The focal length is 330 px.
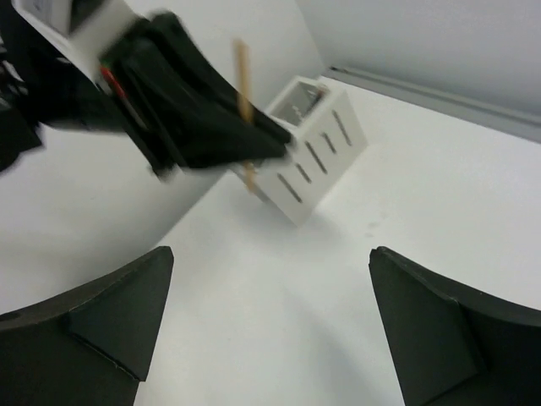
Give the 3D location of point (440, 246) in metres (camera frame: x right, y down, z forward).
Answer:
(0.209, 0.050, 0.421)

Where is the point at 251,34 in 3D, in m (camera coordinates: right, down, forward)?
(-0.054, -0.372, 0.712)

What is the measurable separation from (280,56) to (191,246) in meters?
0.479

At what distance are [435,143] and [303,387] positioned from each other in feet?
1.298

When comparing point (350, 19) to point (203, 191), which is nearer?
point (350, 19)

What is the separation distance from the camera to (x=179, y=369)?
51.5cm

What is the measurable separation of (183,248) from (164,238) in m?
0.072

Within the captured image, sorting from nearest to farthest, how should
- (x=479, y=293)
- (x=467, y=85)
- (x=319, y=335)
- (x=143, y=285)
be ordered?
1. (x=479, y=293)
2. (x=143, y=285)
3. (x=319, y=335)
4. (x=467, y=85)

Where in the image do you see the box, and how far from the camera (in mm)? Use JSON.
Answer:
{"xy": [319, 150], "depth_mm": 500}

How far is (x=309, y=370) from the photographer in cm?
41.8

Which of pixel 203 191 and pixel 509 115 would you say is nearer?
pixel 509 115

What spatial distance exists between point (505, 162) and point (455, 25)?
0.213 meters

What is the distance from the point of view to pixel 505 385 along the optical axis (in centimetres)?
6.5

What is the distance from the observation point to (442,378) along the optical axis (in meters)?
0.087

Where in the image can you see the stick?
[243,80]

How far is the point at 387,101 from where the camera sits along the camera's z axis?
601 millimetres

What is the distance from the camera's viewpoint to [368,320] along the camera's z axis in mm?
416

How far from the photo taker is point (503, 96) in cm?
49.9

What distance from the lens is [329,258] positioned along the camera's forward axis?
49.0 cm
